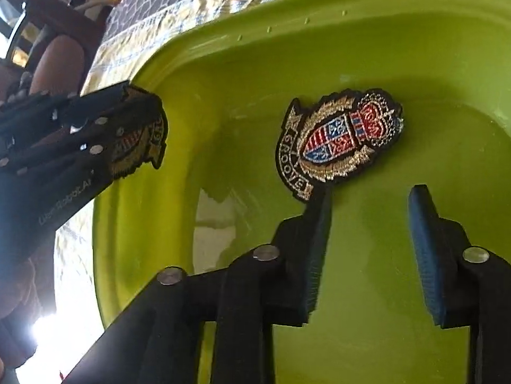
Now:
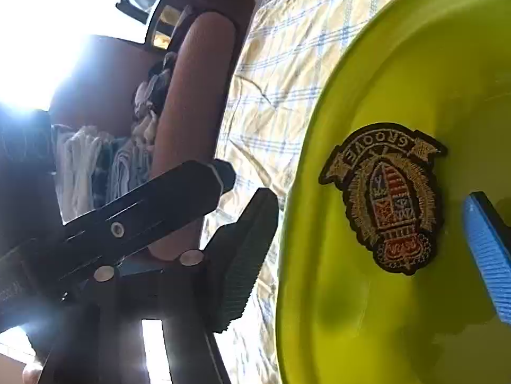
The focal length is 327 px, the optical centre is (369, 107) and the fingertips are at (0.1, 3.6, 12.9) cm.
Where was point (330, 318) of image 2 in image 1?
[128, 279]
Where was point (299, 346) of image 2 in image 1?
[110, 297]
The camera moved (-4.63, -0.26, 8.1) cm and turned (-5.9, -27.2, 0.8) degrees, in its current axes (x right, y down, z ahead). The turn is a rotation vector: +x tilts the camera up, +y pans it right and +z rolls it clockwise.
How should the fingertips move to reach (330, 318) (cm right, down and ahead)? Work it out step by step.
In image 1: (128, 279)
Lens distortion: too large to triangulate
Depth ≈ 12.8 cm
Right of the camera ≈ -1.8 cm
Down from the camera ≈ 9.8 cm
Offset = (right, down, depth) - fingertips = (-1.8, 9.8, 12.8) - (0.1, 3.6, 12.9) = (-1.9, 6.2, -0.1) cm
Between the fingers? no
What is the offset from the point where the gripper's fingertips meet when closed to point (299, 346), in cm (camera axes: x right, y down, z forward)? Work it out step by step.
In image 1: (110, 297)
Lens distortion: too large to triangulate
Depth ≈ 11.8 cm
Right of the camera ≈ -3.2 cm
Down from the camera ≈ 10.9 cm
Offset = (right, down, depth) - fingertips = (-3.2, 10.9, 11.8) - (0.1, 3.6, 12.9) = (-3.3, 7.3, -1.1) cm
Between the fingers? no
